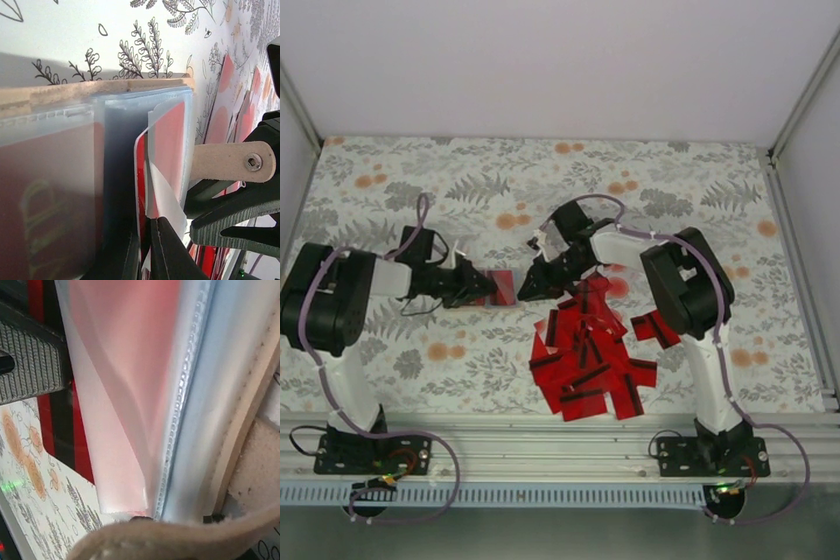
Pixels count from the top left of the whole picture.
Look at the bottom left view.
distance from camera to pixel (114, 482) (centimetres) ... 11
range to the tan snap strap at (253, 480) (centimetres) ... 8
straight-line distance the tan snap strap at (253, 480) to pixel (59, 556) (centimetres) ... 21
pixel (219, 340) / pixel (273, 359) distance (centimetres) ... 1
